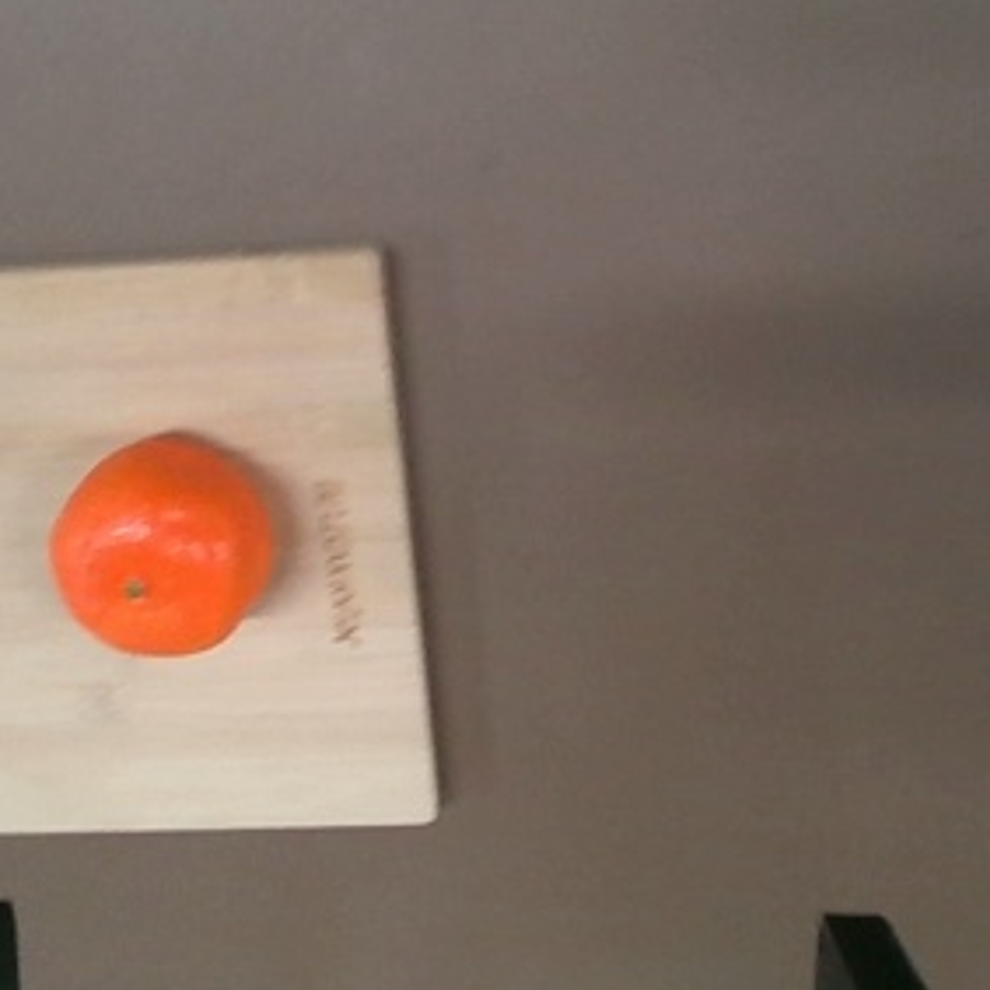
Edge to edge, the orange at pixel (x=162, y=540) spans 7.1 centimetres.
